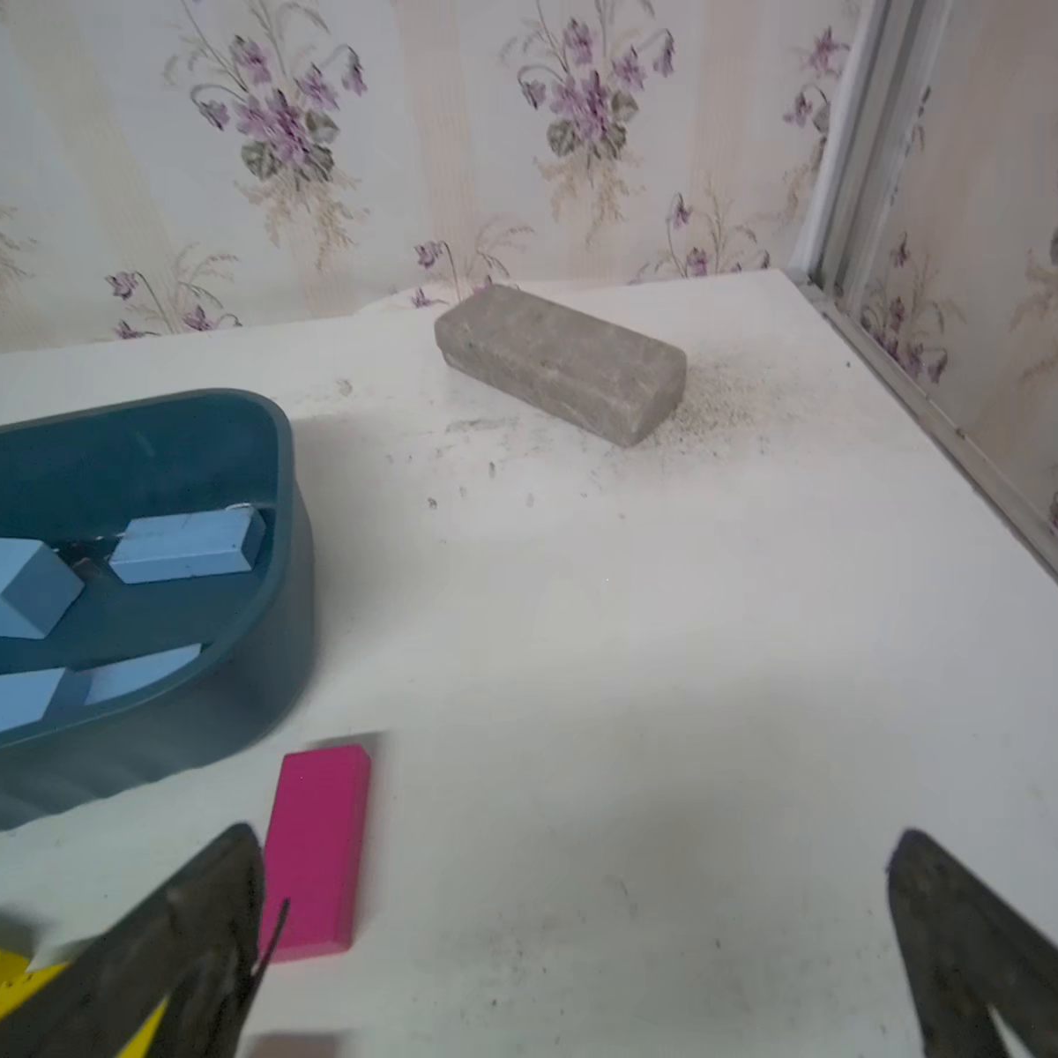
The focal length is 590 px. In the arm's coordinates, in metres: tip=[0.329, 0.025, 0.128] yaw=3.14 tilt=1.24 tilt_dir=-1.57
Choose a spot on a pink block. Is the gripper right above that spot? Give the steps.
Pink block: at (311, 850)
Going straight down, the gripper lands at: (589, 1004)
Offset right in the image ≈ -0.094 m
Offset up in the image ≈ 0.037 m
Image right, in the arm's axes = (cos(yaw), sin(yaw)) = (cos(3.14), sin(3.14)) = (-1.000, 0.002)
Image up, in the arm's axes = (-sin(yaw), cos(yaw)) = (-0.002, -1.000)
Move = offset right × image right + offset up × image up = -0.094 × (-1.000, 0.002) + 0.037 × (-0.002, -1.000) = (0.094, -0.037) m
New position = tip + move = (0.329, 0.025) + (0.094, -0.037) = (0.423, -0.012) m
Length of the move = √(0.094² + (-0.037)²) = 0.101 m
Lined up (within 0.02 m)? 0.101 ≥ 0.02, so no
